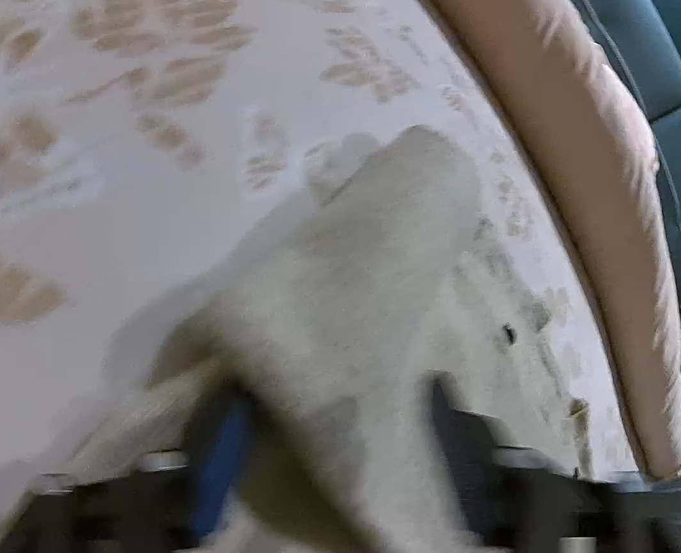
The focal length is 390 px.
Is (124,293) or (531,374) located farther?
(531,374)

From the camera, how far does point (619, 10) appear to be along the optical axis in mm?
928

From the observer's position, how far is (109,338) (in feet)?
0.360

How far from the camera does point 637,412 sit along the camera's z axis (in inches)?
28.44

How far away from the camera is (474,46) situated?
0.491 m

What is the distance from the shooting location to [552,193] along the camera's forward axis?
570mm

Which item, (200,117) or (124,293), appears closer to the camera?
(124,293)

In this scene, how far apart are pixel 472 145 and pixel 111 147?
1.141ft

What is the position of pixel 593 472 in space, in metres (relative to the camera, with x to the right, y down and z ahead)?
(0.352, 0.271, 0.414)

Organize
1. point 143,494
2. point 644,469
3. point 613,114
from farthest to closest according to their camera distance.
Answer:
point 644,469, point 613,114, point 143,494

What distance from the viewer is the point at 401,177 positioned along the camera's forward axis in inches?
7.08

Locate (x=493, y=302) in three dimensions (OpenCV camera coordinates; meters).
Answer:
(0.111, 0.019, 0.270)

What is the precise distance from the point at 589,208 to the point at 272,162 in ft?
1.898

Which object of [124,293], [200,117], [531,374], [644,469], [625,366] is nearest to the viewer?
[124,293]

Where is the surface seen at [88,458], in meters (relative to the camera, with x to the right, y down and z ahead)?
(-0.075, 0.054, 0.090)

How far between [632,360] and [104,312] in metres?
0.891

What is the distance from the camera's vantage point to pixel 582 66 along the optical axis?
0.448 meters

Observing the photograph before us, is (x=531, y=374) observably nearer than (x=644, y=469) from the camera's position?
Yes

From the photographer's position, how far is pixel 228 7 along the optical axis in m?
0.184

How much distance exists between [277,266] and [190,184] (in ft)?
0.162

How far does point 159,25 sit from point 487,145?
0.370 m

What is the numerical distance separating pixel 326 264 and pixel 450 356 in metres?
0.104

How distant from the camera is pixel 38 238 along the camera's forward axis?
0.099 metres
